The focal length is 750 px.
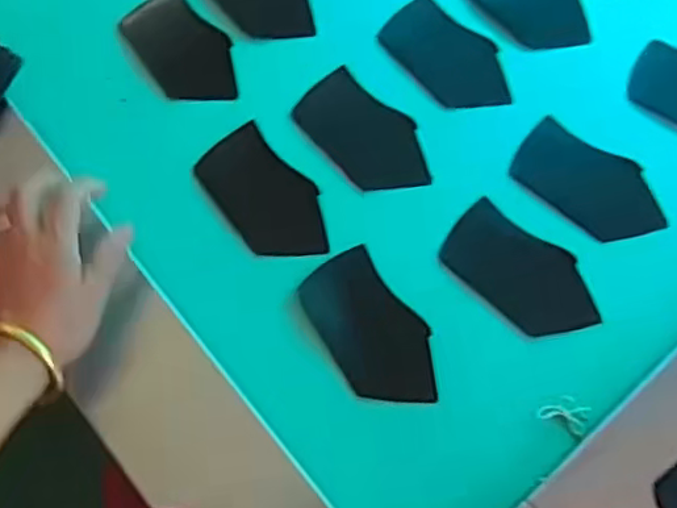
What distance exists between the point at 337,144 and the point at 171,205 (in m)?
0.153

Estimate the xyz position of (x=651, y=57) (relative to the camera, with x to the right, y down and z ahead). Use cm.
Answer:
(28.9, -18.2, 69.6)

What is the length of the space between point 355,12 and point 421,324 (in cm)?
30.0

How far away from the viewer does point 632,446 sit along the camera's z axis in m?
0.561

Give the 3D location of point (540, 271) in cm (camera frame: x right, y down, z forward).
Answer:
(16.4, 1.4, 62.2)

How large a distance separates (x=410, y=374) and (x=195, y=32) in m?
0.360

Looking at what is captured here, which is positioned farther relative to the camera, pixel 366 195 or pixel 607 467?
pixel 366 195

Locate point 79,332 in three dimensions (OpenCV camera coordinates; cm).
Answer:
(-17.1, 5.1, 49.2)

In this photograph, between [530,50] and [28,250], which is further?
[530,50]

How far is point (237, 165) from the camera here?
87.3 cm

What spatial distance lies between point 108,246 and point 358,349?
20.5 cm

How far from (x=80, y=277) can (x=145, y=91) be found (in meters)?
0.224

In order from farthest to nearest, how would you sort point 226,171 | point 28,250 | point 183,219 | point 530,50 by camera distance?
point 226,171, point 530,50, point 183,219, point 28,250

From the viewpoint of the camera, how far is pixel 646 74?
2.273 feet

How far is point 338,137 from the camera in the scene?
2.153ft

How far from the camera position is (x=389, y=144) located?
654 mm

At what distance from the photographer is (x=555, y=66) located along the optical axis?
689 mm

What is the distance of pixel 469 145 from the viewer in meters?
0.653

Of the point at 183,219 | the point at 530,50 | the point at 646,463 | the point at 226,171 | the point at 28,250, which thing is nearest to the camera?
the point at 28,250

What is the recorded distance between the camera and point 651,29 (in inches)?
27.87

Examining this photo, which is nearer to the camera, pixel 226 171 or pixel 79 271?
pixel 79 271

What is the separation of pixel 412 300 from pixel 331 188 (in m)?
0.114

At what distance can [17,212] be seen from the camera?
0.504 metres
